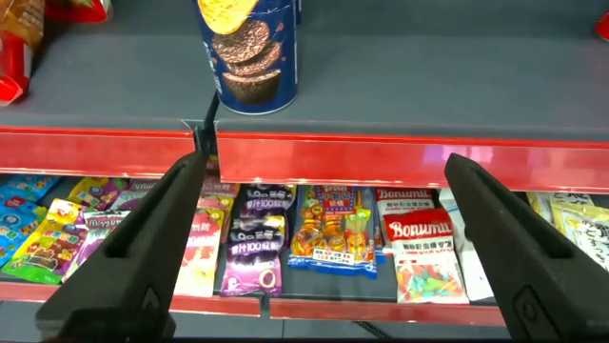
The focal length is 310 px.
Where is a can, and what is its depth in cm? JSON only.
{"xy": [248, 27], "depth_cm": 19.3}
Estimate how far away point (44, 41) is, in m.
0.32
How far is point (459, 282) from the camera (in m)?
0.55
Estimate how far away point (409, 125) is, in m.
0.23
